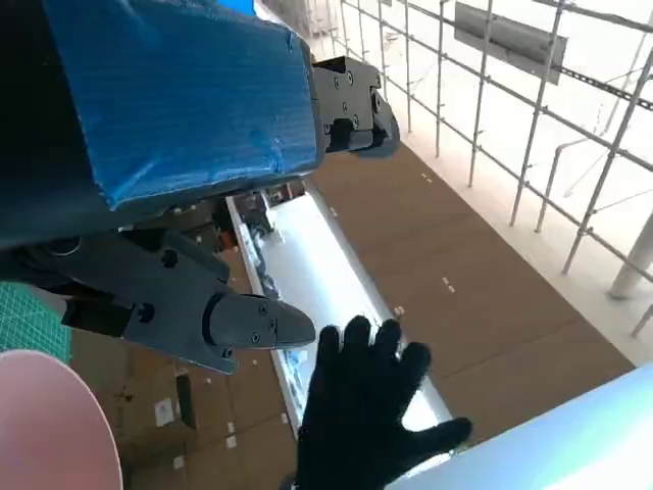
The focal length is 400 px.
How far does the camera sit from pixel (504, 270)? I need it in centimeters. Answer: about 231.3 centimeters
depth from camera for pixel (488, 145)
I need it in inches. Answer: about 129.0 inches
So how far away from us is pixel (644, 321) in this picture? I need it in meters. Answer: about 2.168 meters
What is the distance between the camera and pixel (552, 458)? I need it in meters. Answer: about 0.962 meters
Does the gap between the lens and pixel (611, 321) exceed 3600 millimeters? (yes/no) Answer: no
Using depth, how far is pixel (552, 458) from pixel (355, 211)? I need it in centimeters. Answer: about 214.8 centimeters
